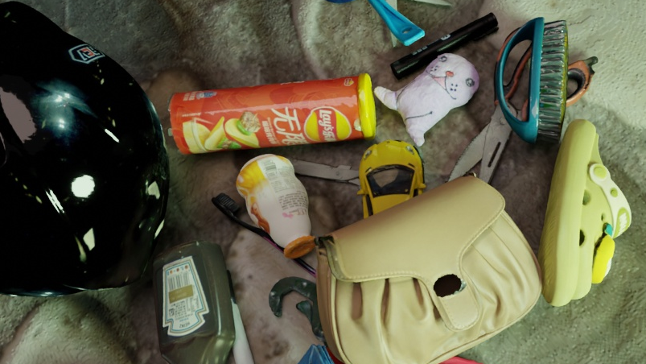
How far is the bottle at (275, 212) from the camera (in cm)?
75.8
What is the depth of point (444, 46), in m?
0.822
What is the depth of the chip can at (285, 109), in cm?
79.6
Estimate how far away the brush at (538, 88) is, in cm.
76.4
